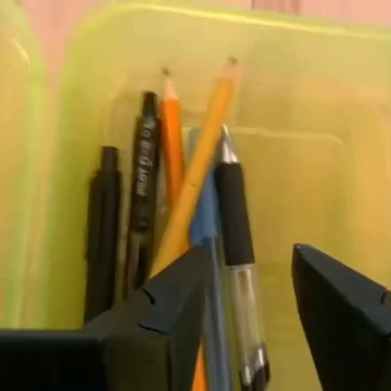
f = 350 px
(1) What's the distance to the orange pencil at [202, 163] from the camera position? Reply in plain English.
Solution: From the lens, the orange pencil at [202, 163] is about 11.6 cm away.
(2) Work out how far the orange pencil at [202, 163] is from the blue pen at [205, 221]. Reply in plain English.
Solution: In the real scene, the orange pencil at [202, 163] and the blue pen at [205, 221] are separated by 1.9 cm, point to point.
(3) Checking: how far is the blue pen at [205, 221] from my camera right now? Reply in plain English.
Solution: The distance between the lens and the blue pen at [205, 221] is 11.7 cm.
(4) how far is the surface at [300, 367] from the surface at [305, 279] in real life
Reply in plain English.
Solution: Straight-line distance, the surface at [305, 279] to the surface at [300, 367]: 5.0 cm.
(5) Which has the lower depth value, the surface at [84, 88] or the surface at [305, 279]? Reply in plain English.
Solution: Looking at the surface at [84, 88] and the surface at [305, 279], what sits nearer the lens is the surface at [305, 279].
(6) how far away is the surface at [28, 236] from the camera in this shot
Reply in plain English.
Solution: Measured from the camera, the surface at [28, 236] is 11.1 cm away.
